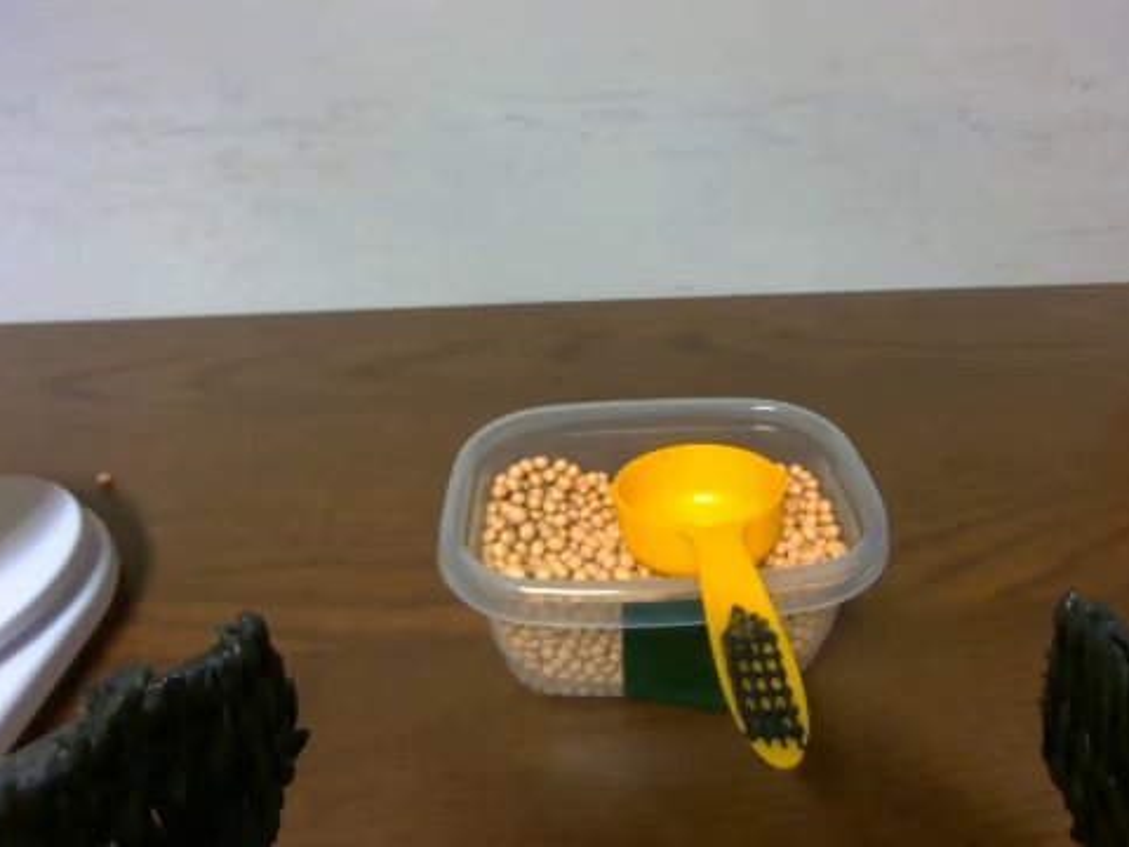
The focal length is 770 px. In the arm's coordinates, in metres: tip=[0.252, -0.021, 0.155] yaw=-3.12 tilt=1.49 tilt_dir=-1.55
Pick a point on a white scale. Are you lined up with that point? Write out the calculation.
White scale: at (1, 624)
Spot straight below the gripper: below the image
Error right in the image ≈ -0.241 m
Error up in the image ≈ 0.138 m
Image right, in the arm's axes = (cos(yaw), sin(yaw)) = (cos(-3.12), sin(-3.12)) = (-1.000, -0.022)
Image up, in the arm's axes = (-sin(yaw), cos(yaw)) = (0.022, -1.000)
Move = error right · image right + error up · image up = -0.241 · (-1.000, -0.022) + 0.138 · (0.022, -1.000) = (0.244, -0.133) m
New position = tip + move = (0.252, -0.021) + (0.244, -0.133) = (0.496, -0.154) m
Length of the move = √(0.244² + (-0.133)²) = 0.278 m
Lined up (within 0.02 m)? 0.278 ≥ 0.02, so no
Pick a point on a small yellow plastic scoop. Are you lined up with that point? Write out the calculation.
Small yellow plastic scoop: at (699, 492)
Spot straight below the gripper: below the image
Error right in the image ≈ 0.018 m
Error up in the image ≈ 0.189 m
Image right, in the arm's axes = (cos(yaw), sin(yaw)) = (cos(-3.12), sin(-3.12)) = (-1.000, -0.022)
Image up, in the arm's axes = (-sin(yaw), cos(yaw)) = (0.022, -1.000)
Move = error right · image right + error up · image up = 0.018 · (-1.000, -0.022) + 0.189 · (0.022, -1.000) = (-0.014, -0.189) m
New position = tip + move = (0.252, -0.021) + (-0.014, -0.189) = (0.238, -0.210) m
Length of the move = √((-0.014)² + (-0.189)²) = 0.190 m
Lined up (within 0.02 m)? 0.190 ≥ 0.02, so no
